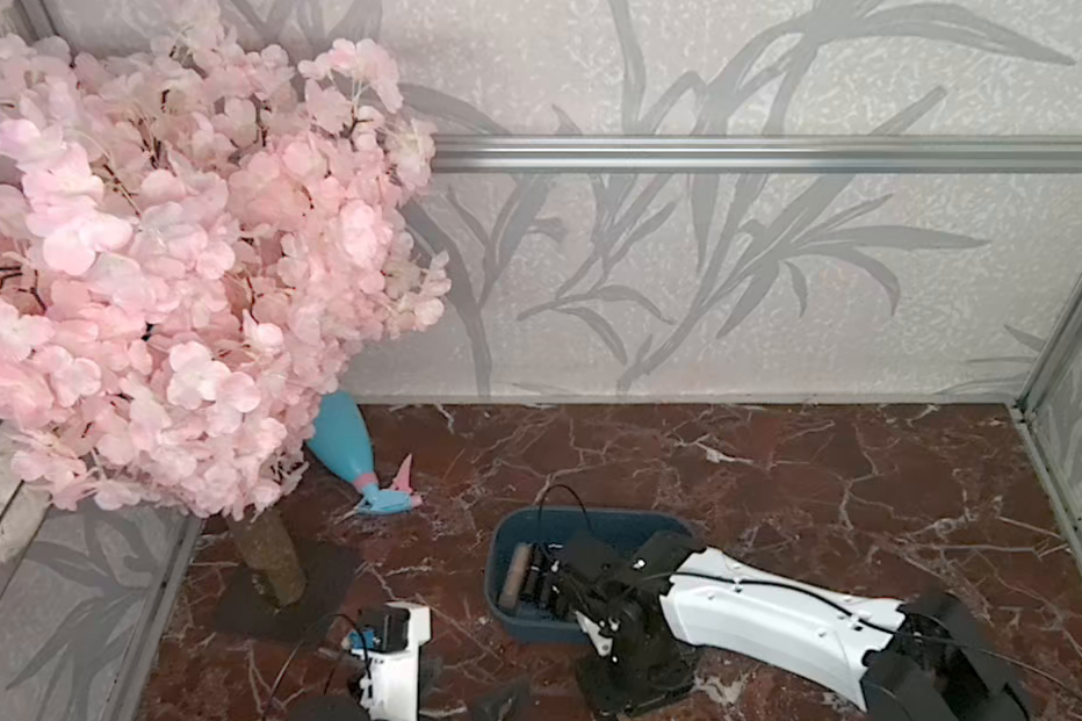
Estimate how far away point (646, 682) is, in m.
0.782
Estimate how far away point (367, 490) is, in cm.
110.7
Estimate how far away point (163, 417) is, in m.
0.541
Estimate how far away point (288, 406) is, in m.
0.704
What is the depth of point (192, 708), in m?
0.944
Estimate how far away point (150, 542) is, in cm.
109.8
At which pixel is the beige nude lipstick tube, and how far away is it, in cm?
(511, 598), 101.0 cm
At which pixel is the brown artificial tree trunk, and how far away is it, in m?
(264, 545), 0.921 m
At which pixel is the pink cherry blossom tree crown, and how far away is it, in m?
(137, 319), 0.599 m
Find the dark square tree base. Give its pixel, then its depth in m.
(244, 607), 1.008 m
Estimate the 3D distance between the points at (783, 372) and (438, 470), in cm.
51.6
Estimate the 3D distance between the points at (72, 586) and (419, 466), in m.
0.424
